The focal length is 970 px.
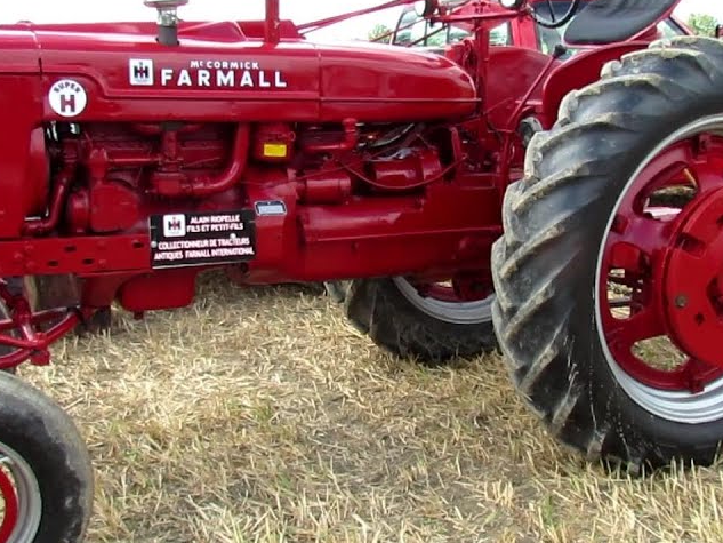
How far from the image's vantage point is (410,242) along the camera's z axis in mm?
3260

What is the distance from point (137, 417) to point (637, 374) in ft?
5.81

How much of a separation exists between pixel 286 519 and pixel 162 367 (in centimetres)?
148

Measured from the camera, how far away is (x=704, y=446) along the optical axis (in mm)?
2942

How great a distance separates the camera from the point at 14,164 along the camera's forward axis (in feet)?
8.55

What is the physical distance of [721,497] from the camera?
276cm

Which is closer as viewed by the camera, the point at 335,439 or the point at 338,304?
the point at 335,439

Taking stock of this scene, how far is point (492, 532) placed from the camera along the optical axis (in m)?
2.67

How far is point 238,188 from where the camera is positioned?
3.00 m

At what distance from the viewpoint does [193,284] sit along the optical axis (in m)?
3.02

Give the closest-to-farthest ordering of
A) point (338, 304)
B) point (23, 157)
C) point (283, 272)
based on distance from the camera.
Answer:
point (23, 157) < point (283, 272) < point (338, 304)

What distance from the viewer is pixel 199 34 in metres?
3.09

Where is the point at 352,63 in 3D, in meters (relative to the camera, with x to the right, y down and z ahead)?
(-0.03, -0.64, 3.01)

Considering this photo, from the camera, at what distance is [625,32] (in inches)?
139

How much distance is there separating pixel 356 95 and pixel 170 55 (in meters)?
0.60

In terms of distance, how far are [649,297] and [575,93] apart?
69 centimetres

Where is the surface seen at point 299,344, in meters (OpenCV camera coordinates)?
(-0.27, 0.33, 4.34)

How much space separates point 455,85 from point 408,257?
0.59 meters

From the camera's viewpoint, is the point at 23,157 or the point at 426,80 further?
the point at 426,80

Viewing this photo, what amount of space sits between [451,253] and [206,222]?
0.91 metres

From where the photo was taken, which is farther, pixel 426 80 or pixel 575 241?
pixel 426 80

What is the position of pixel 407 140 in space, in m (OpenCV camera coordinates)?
(0.16, -0.44, 3.31)

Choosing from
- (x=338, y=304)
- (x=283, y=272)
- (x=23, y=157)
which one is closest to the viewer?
(x=23, y=157)
